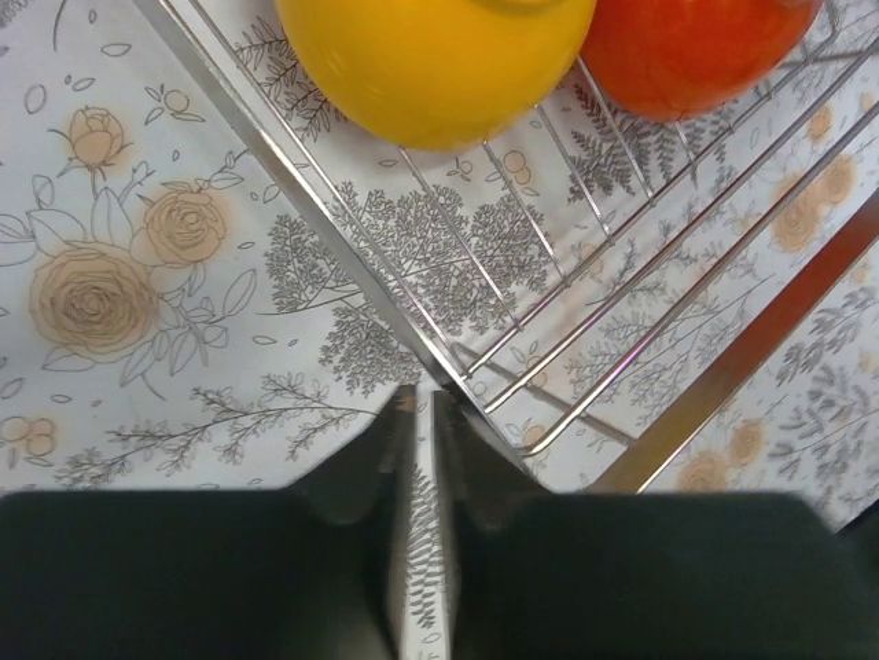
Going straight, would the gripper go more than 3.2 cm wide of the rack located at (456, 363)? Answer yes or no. yes
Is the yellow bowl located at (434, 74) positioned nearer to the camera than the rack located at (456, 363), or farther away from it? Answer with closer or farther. closer
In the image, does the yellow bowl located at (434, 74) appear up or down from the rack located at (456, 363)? up
